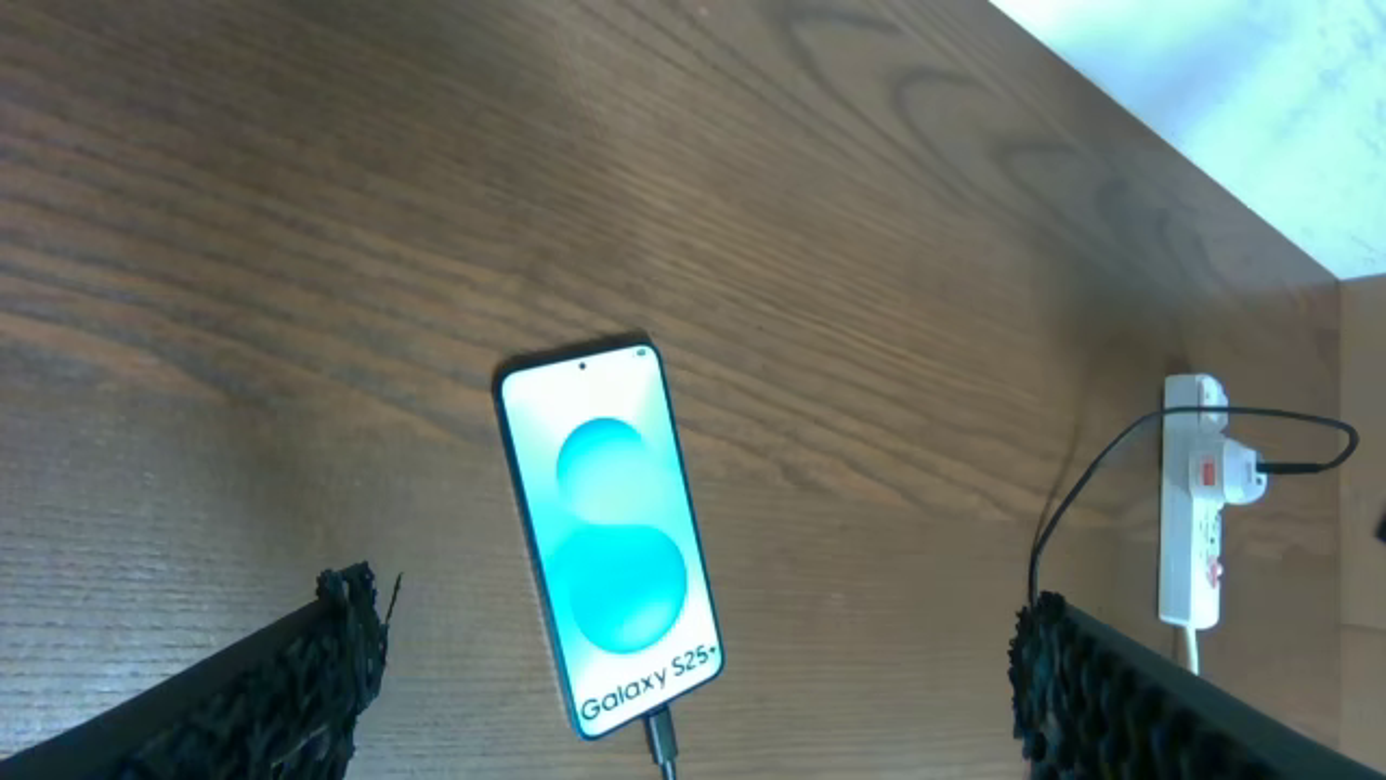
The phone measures 7.4 cm across.
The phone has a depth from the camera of 29.3 cm.
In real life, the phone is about 15.9 cm long.
